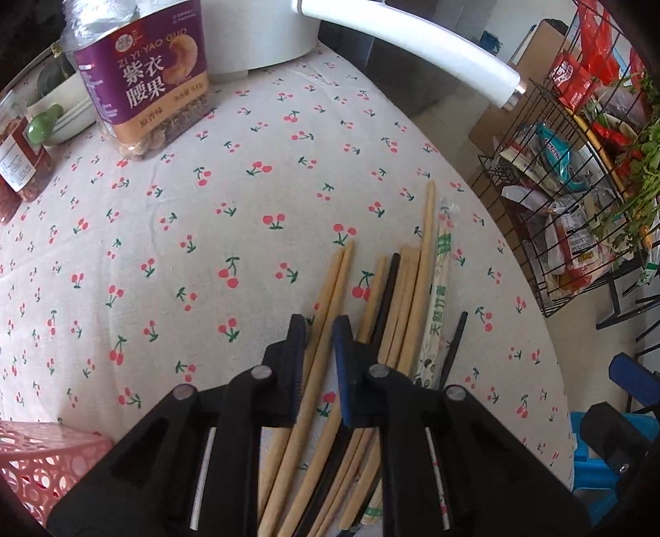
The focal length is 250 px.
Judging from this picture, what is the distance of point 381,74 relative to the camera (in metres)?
0.372

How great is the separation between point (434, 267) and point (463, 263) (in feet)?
0.083

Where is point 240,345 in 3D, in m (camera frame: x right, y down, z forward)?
(-0.039, 0.044, 0.119)

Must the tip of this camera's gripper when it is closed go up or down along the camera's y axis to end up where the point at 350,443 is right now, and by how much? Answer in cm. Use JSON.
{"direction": "down", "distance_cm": 5.6}

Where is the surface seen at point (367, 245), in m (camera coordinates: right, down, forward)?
(0.029, -0.009, 0.150)

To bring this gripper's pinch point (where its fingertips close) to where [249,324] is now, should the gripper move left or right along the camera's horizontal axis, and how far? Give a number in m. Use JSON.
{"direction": "left", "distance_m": 0.035}

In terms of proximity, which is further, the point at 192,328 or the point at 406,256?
the point at 406,256

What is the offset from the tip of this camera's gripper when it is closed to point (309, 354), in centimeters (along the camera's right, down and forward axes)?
(-0.5, 1.3, -1.0)

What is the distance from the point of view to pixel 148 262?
0.129 meters

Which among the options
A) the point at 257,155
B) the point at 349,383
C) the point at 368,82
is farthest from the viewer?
the point at 368,82

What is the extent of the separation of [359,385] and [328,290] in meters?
0.067

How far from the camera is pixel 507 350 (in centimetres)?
12.8

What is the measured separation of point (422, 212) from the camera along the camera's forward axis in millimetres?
165

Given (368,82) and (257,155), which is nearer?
(257,155)

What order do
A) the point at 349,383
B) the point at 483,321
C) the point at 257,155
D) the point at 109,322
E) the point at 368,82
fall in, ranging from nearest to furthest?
the point at 349,383 → the point at 109,322 → the point at 483,321 → the point at 257,155 → the point at 368,82

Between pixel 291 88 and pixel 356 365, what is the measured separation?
24.4 centimetres

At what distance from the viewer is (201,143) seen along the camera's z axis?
0.552 feet

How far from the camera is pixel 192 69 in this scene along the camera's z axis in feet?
0.439

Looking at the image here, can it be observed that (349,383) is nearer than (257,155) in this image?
Yes

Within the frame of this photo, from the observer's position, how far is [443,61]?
0.426 feet

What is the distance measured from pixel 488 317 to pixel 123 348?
0.225m

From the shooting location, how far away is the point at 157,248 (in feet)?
0.436

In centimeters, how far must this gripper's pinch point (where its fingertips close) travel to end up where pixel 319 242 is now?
4.8

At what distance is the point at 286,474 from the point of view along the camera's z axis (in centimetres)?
9.0

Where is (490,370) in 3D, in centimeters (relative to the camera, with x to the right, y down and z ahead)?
(10.9, 7.0, 12.3)

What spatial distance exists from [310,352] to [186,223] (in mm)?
106

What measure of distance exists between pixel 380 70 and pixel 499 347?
0.462m
